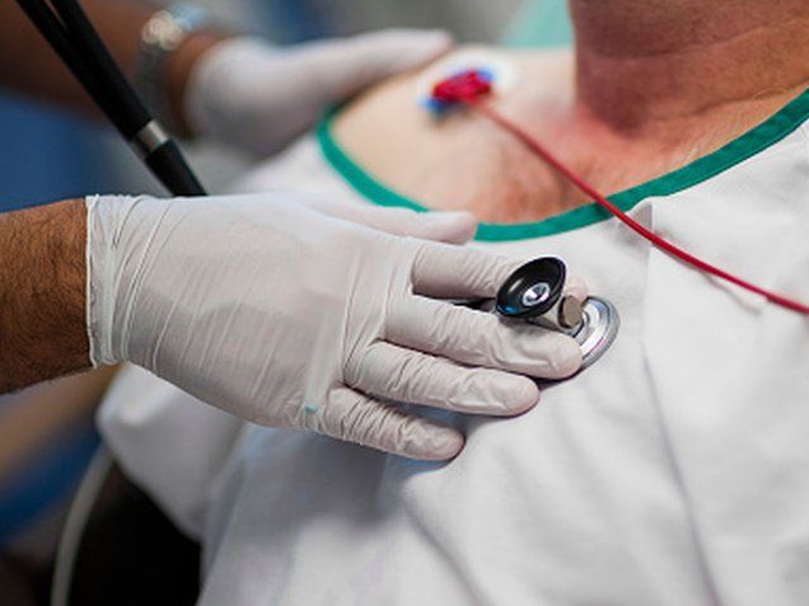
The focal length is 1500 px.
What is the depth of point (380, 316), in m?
0.585
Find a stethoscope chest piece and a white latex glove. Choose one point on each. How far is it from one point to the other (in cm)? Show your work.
Stethoscope chest piece: pixel (559, 306), depth ≈ 56.0 cm
White latex glove: pixel (312, 313), depth ≈ 58.2 cm
Offset across the image ≈ 9.5 cm
Depth offset = 58.2 - 56.0 = 2.2 cm
Total distance = √(offset across the image² + depth offset²) = √(9.5² + 2.2²) = 9.8 cm
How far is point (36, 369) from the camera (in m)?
0.602
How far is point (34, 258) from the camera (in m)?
0.596
